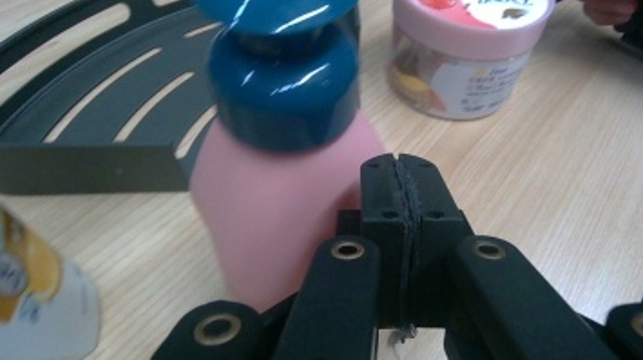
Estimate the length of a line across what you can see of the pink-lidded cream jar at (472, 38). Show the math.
Physical size ≈ 8.4 cm
Edge pixels: (393, 34), (534, 42)
Size in the image = √((534 − 393)² + (42 − 34)²) = 141 px
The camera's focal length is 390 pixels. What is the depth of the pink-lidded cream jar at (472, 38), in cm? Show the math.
Distance from the camera = focal length × physical size ÷ size in the image = 390 × 8.4 ÷ 141 = 23.2 cm
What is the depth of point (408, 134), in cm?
25.7
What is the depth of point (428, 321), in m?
0.08
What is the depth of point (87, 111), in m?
0.25
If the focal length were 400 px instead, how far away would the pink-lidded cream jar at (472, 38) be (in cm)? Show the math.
Distance from the camera = focal length × physical size ÷ size in the image = 400 × 8.4 ÷ 141 = 23.8 cm
